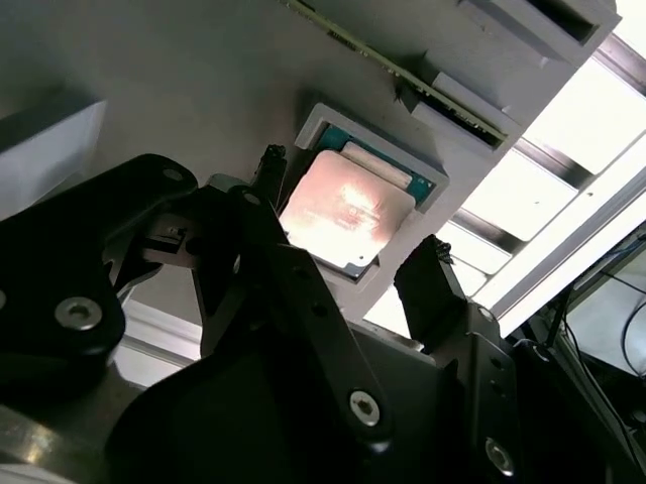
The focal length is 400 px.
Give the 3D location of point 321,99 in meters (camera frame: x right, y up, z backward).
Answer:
(0.000, 0.051, -0.145)

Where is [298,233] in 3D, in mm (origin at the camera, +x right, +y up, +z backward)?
(-9, 3, -160)

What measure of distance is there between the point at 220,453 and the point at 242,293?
44 millimetres

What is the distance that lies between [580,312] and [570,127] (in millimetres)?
1214

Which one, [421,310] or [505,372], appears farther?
[421,310]

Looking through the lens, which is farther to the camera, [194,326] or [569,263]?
[194,326]

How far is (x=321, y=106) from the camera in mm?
134

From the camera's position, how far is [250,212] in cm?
10.7

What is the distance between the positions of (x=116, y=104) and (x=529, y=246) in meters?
0.187

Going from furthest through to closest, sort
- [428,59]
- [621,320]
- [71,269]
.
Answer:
[621,320] > [428,59] > [71,269]

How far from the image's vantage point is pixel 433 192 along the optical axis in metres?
0.150

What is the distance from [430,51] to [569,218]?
103mm

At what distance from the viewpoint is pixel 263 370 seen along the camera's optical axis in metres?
0.070

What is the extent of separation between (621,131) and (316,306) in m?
0.153

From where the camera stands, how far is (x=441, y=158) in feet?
0.509

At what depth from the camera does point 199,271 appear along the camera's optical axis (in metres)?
0.107

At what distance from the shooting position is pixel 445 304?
0.402ft

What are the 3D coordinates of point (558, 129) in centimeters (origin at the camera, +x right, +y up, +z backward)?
(9.3, 4.4, -15.6)

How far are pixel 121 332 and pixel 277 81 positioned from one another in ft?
0.353

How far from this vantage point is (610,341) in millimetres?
1217

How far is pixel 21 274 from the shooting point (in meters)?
0.063

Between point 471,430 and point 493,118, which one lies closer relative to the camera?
point 471,430

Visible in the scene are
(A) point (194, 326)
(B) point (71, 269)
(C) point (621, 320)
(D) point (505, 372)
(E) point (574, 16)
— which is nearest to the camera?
(B) point (71, 269)
